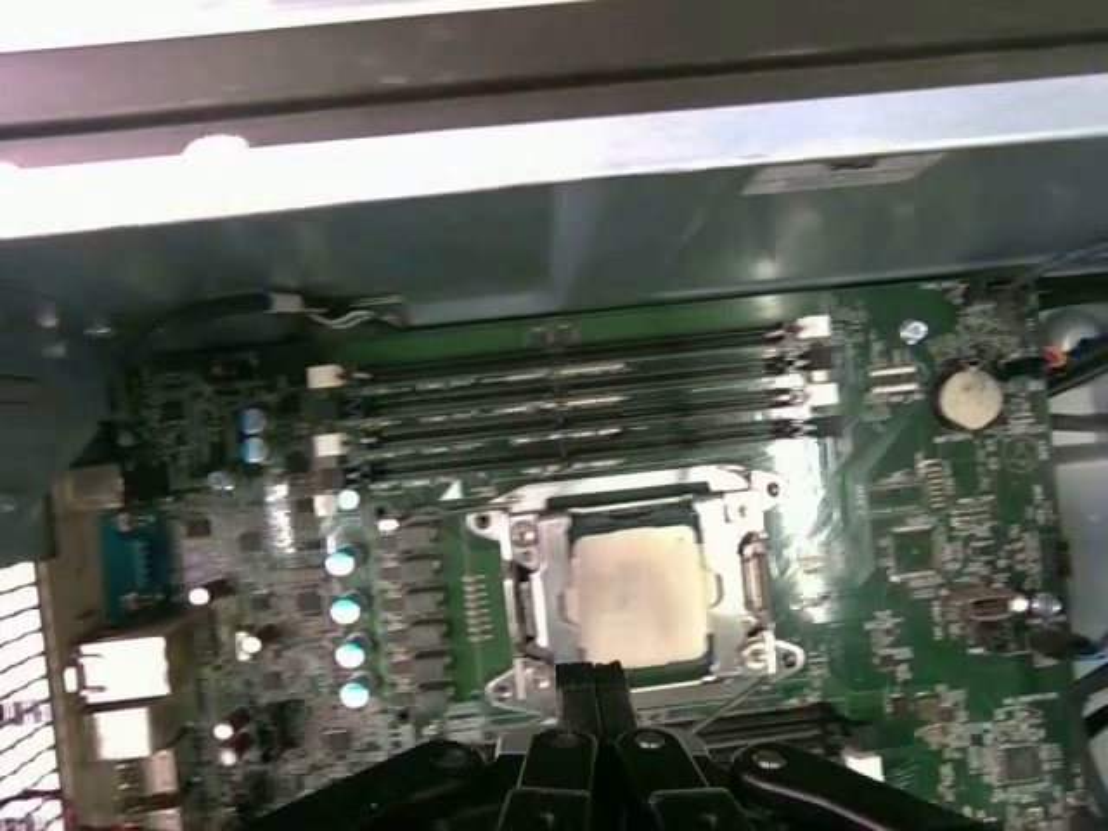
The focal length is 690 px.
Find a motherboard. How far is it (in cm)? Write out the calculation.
Position in the image: (779, 502)
Edges: (101, 554), (1065, 554)
Span in the image = 1065 − 101 = 964 px
Real span ≈ 30.6 cm
Distance from the camera = focal length × real span / span in the image = 690 × 30.6 / 964 = 21.9 cm
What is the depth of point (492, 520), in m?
0.219
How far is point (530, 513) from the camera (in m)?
0.217
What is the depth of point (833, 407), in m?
0.207
